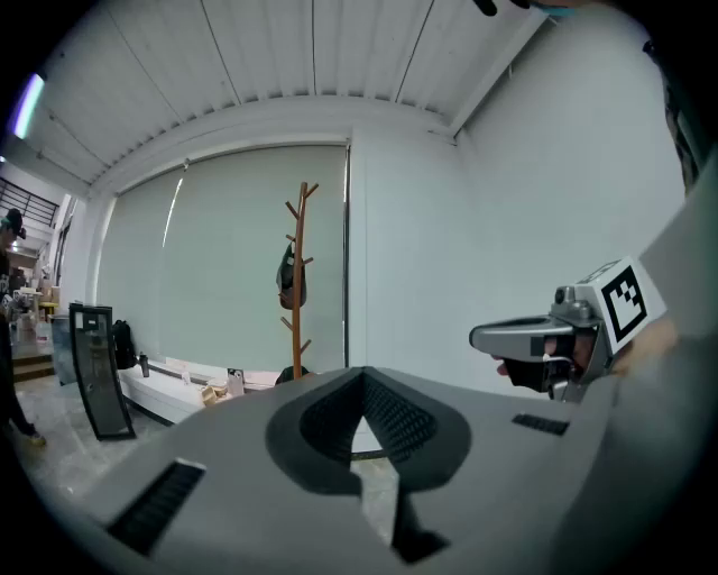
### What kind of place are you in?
You are indoors, in a room with white walls and a white ribbed ceiling.

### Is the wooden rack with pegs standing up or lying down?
It is standing upright.

### Is distance camera to the dark bag @ (290, 277) smaller than 20 in?
nope

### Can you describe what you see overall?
I see a white-walled room through a wide fisheye view, with grey gripper parts filling the foreground and a hand holding another device with a black-and-white square marker on the right. A wooden stand with something dark hanging from it is in front of a large pale panel. On the left are a dark-framed panel leaning upright, a low white ledge with small items on it, and a person at the edge of the view.

### whats closer to the camera the coat stand @ (296, 325) or the point at (493, 163)
the coat stand @ (296, 325)

